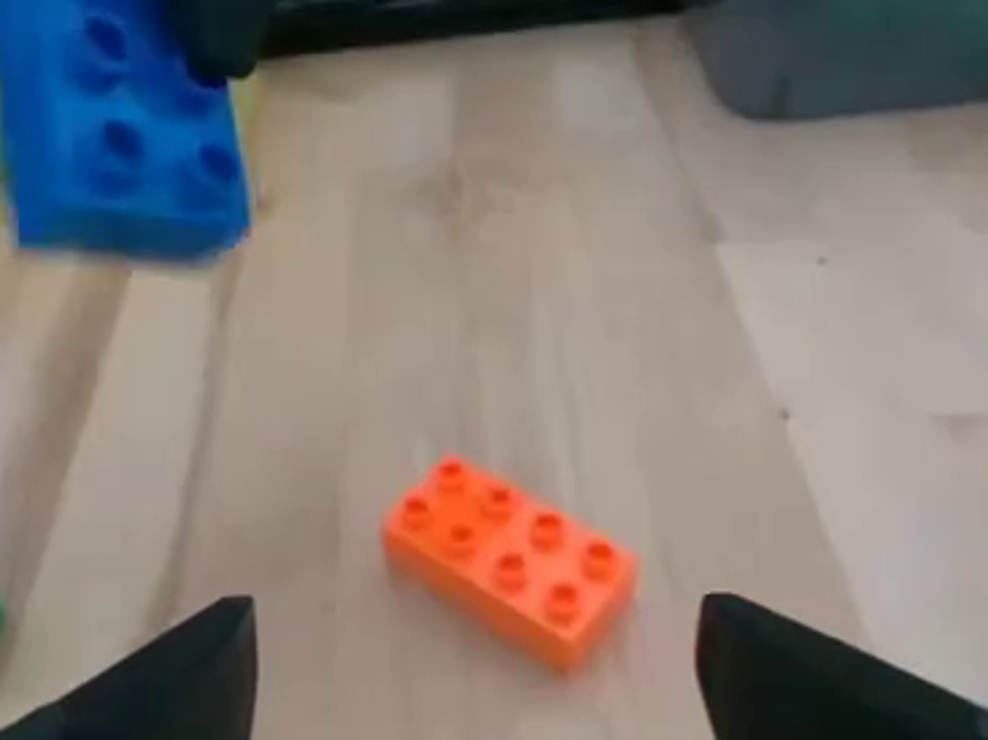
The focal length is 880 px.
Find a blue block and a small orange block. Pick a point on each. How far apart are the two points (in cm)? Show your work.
Blue block: at (120, 122), depth: about 12.6 cm
Small orange block: at (533, 571), depth: about 22.2 cm
Difference across the image: about 10.6 cm
Depth difference = 22.2 - 12.6 = 9.6 cm
Distance = sqrt(difference across the image^2 + depth difference^2) = sqrt(10.6^2 + 9.6^2) = 14.3 cm
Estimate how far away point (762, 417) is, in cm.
27.2
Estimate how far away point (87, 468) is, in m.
0.29
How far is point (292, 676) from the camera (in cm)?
23.2
